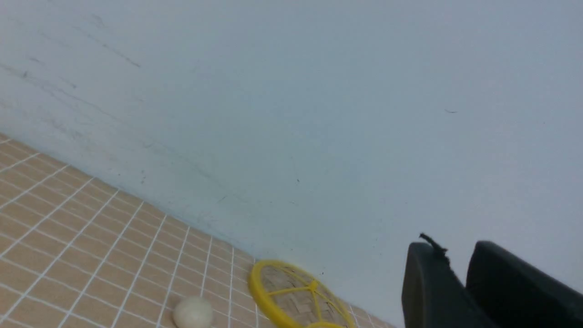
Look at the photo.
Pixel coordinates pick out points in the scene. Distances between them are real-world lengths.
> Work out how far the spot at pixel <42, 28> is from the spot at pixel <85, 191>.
approximately 28.0 cm
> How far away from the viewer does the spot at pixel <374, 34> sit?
approximately 74.2 cm
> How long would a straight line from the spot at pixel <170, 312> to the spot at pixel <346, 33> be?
approximately 53.8 cm
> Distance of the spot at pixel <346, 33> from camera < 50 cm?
no
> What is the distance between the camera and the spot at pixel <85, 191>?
approximately 70.6 cm
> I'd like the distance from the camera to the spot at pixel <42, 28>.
approximately 68.5 cm
